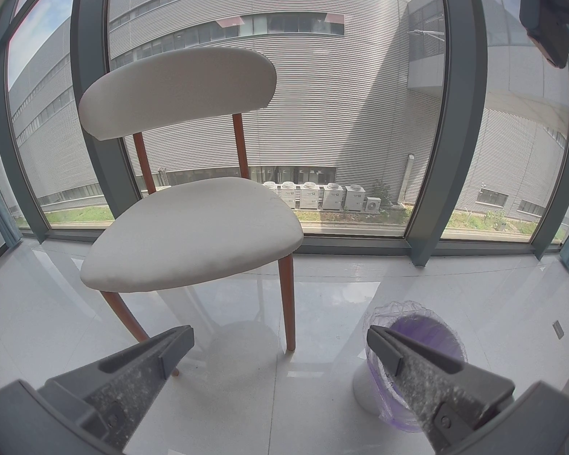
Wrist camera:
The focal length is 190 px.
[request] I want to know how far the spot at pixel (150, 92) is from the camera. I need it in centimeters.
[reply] Looks like 30 cm.
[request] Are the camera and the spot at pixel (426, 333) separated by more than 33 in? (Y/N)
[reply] N
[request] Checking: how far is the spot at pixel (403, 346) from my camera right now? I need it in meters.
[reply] Close to 0.07 m.
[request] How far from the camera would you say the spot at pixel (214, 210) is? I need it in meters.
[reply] Somewhere near 0.34 m.
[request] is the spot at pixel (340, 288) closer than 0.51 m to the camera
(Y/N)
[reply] N
